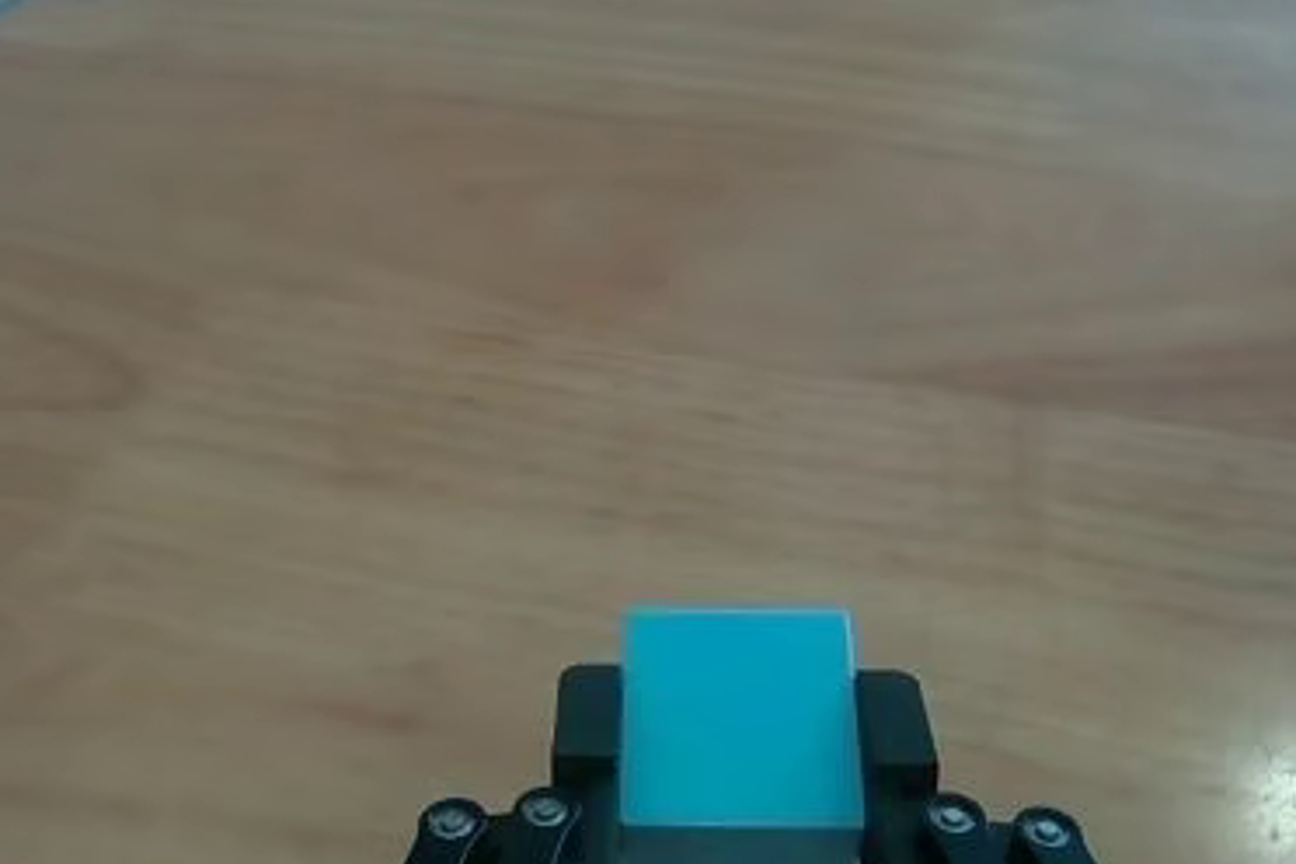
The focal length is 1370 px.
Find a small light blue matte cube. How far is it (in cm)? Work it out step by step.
Pixel: (743, 757)
Opposite edges: (624, 763), (857, 769)
Apparent size = √((857 - 624)² + (769 - 763)²) = 233 px
True size ≈ 2.8 cm
Depth = focal length × true size / apparent size = 1370 × 2.8 / 233 = 16.5 cm
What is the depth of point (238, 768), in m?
0.208
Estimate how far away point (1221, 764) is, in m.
0.208
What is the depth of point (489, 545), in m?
0.238
